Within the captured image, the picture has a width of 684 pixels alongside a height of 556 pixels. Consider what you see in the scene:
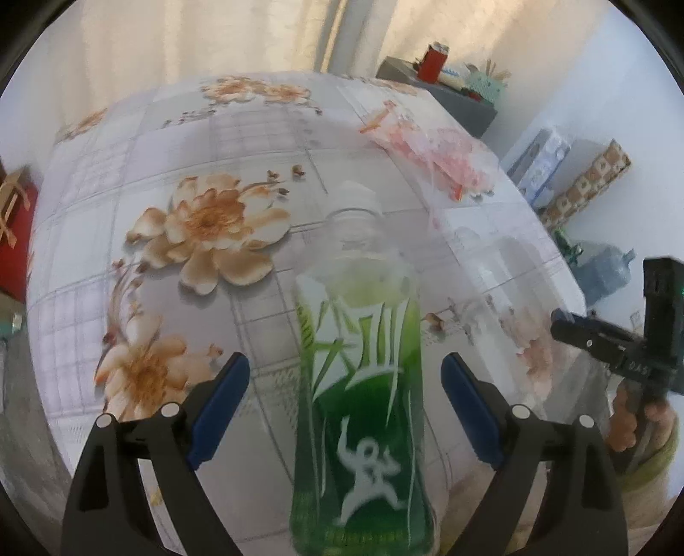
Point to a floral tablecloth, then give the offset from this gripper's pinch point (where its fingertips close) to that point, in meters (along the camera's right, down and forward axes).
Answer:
(205, 223), offset (-0.108, -0.087, 0.055)

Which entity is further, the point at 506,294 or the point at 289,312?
the point at 506,294

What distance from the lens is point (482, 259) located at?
24.6 centimetres

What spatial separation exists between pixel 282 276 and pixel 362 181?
0.134 meters

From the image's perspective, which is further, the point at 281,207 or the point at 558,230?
the point at 558,230

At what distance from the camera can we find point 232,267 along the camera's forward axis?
17.7cm

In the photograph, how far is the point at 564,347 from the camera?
230 millimetres

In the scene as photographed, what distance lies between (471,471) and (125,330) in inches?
10.84

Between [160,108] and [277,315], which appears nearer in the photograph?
[277,315]

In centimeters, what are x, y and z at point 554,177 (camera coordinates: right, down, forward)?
(127.1, -66.3, 108.2)

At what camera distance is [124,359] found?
0.126m

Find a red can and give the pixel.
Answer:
[434,62]

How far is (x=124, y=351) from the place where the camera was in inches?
5.05

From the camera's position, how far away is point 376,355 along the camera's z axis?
119 mm

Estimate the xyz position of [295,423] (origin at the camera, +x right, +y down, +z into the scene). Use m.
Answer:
(-0.028, 0.082, 0.143)

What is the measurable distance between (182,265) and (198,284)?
0.022 m

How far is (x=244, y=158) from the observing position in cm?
22.7

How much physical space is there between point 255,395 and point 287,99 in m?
0.368

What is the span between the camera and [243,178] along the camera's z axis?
0.215 m
